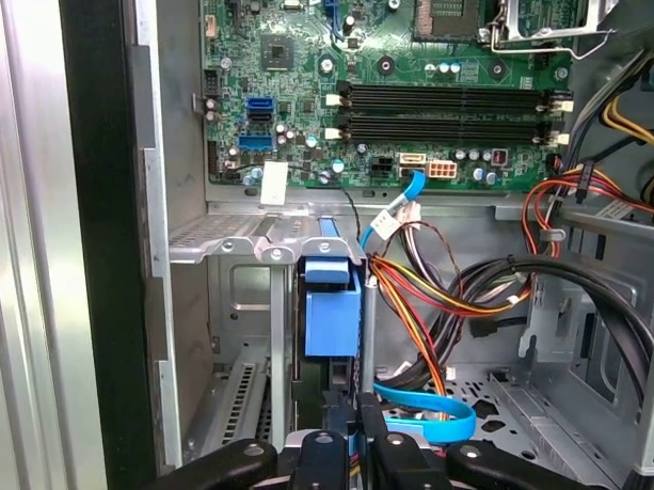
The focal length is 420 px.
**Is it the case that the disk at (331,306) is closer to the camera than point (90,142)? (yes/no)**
No

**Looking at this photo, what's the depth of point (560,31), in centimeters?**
The camera is 26.1 cm from point (560,31).

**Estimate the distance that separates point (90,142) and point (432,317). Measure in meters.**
Just about 0.268 m.

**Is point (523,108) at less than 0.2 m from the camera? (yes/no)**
No

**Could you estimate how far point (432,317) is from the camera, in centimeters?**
It's 33.0 cm away.

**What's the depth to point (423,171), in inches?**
Point (423,171) sits about 11.2 in away.

